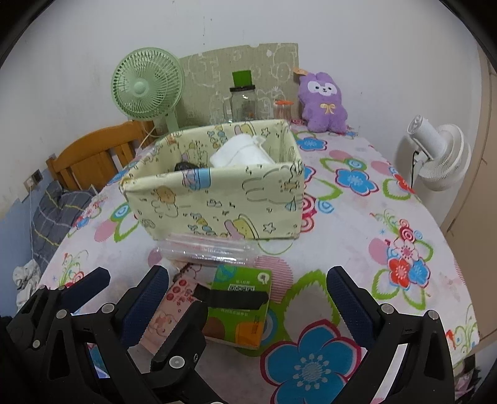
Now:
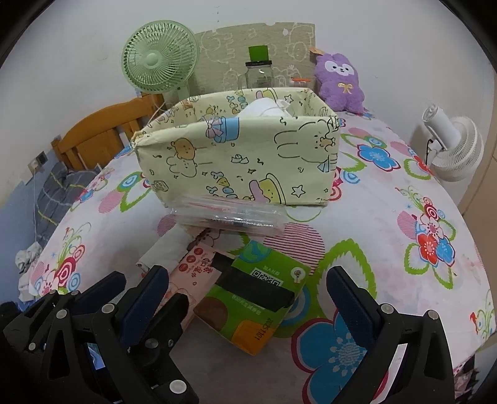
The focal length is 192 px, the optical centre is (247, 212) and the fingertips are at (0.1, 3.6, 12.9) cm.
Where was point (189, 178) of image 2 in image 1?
[172, 218]
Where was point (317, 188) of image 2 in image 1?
[287, 224]
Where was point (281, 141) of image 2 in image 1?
[249, 187]
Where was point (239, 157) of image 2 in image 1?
[213, 201]
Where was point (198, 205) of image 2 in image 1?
[180, 244]
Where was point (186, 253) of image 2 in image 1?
[172, 284]
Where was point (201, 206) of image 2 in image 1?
[183, 245]
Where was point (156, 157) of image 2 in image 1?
[142, 200]
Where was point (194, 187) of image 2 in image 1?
[177, 226]
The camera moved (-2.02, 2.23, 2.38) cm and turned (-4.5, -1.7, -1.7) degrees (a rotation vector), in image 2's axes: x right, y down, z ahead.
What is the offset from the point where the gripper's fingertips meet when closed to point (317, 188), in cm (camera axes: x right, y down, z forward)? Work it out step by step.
Match in image 1: (287, 224)
Lens distortion: too large to triangulate
Depth by eye ≈ 17.7 cm
Right of the camera ≈ 6.9 cm
Down from the camera ≈ -2.4 cm
Offset = (right, down, depth) - fingertips = (6.9, -2.4, 17.7) - (0.1, 3.6, 12.9) = (6.8, -6.0, 4.8) cm
Would the fingertips close on that exact spot? no
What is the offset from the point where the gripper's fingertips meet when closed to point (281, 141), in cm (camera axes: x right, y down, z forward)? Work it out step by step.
Match in image 1: (249, 187)
Lens distortion: too large to triangulate
Depth by eye ≈ 14.6 cm
Right of the camera ≈ 2.8 cm
Down from the camera ≈ -5.8 cm
Offset = (right, down, depth) - fingertips = (2.8, -5.8, 14.6) - (0.1, 3.6, 12.9) = (2.7, -9.4, 1.7) cm
Would the fingertips close on that exact spot? no
